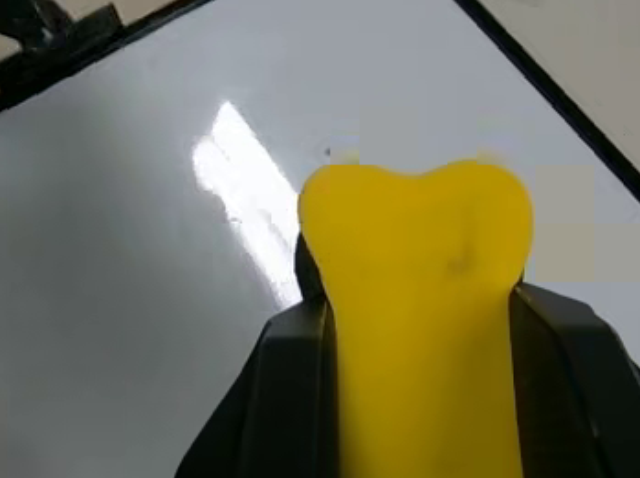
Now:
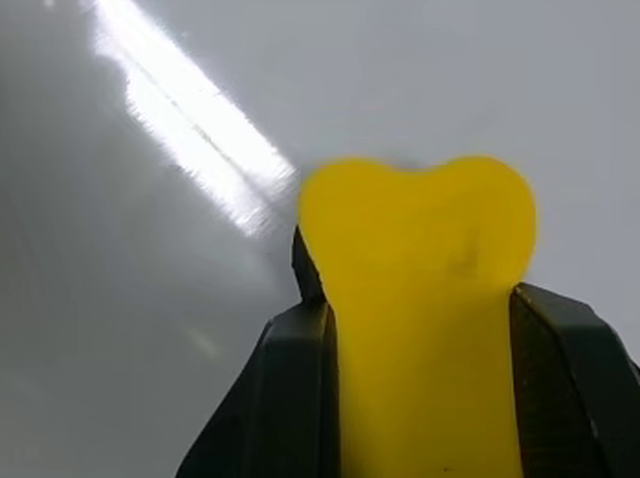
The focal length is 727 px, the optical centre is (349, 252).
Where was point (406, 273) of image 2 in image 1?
moved
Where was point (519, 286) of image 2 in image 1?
on the gripper
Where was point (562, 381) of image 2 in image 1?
on the gripper
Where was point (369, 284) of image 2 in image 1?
moved
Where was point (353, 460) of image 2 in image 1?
moved
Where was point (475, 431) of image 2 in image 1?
moved
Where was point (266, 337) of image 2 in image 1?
on the gripper
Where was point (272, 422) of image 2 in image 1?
on the gripper
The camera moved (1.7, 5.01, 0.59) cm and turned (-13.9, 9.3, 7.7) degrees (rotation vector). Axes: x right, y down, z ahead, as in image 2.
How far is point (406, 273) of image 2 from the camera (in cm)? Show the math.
Same point in image 1: it moved, so can't triangulate
Depth by eye: about 9.6 cm
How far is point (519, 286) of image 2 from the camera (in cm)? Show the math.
Same point in image 1: it moves with the camera, so can't triangulate
Depth by eye: about 9.6 cm
